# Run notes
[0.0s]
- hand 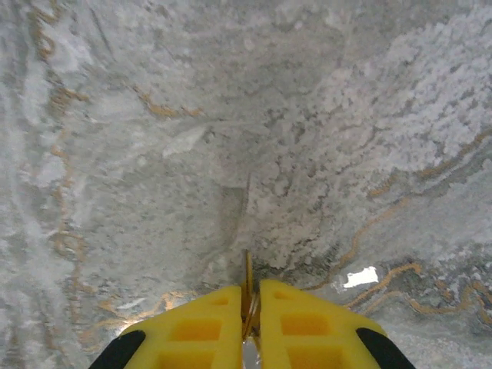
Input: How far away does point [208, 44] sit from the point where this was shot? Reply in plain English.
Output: Approximately 7.7 cm.
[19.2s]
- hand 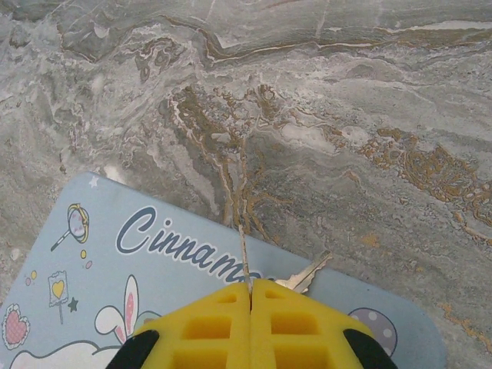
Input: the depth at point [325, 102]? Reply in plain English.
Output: I'd estimate 20.3 cm.
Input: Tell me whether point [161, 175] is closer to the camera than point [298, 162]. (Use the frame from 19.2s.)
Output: no
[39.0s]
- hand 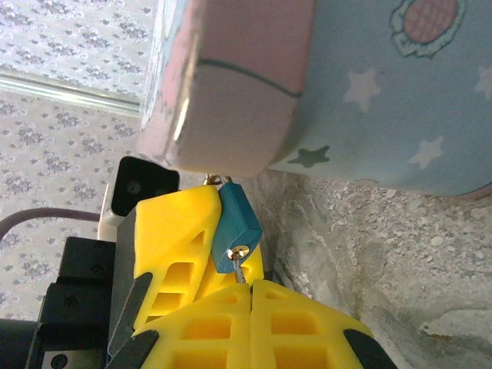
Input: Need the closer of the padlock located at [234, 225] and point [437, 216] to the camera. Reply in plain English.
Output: point [437, 216]
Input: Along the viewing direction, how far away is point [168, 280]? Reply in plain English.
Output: It's roughly 10.8 cm from the lens.
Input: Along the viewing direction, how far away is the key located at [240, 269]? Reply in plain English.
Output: Approximately 10.3 cm.
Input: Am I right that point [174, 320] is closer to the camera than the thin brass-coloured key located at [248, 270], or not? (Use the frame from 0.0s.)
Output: yes
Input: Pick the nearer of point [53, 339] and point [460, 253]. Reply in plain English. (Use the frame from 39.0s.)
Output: Point [460, 253] is in front.
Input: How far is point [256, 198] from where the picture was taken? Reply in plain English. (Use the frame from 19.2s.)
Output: About 19.8 cm.
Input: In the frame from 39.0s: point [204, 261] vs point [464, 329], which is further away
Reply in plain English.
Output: It's point [204, 261].
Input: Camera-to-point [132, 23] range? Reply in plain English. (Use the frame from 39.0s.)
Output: Close to 51.9 cm.
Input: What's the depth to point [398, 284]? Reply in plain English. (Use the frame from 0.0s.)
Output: The camera is 9.1 cm from point [398, 284].
